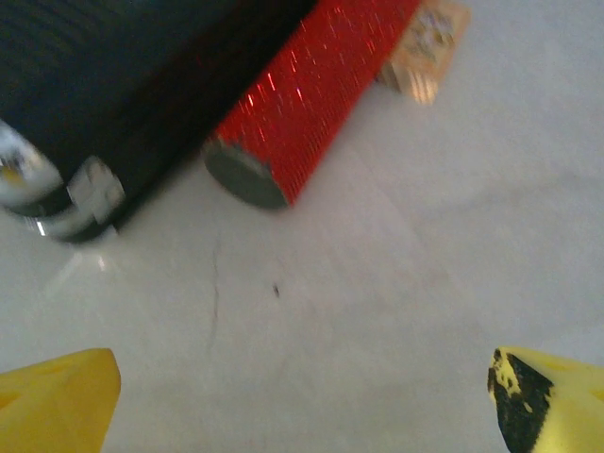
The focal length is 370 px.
[request] Depth of the spot at (108, 145) from the viewer?
[reply] Roughly 110 millimetres from the viewpoint.
[request] Depth of the spot at (171, 315) from the viewer?
[reply] Roughly 134 millimetres from the viewpoint.
[request] Depth of the spot at (96, 70) from the viewer?
[reply] Roughly 104 millimetres from the viewpoint.
[request] Depth of the spot at (489, 244) from the viewer?
[reply] Roughly 153 millimetres from the viewpoint.
[request] Depth of the spot at (476, 331) from the viewer?
[reply] Roughly 139 millimetres from the viewpoint.
[request] Depth of the spot at (346, 249) from the viewer?
[reply] Roughly 148 millimetres from the viewpoint.
[request] What's the depth of the spot at (86, 152) in this frame?
[reply] Somewhere near 103 millimetres.
[request] how far apart the spot at (489, 244) and the spot at (86, 152)
[reply] I'd say 151 millimetres.
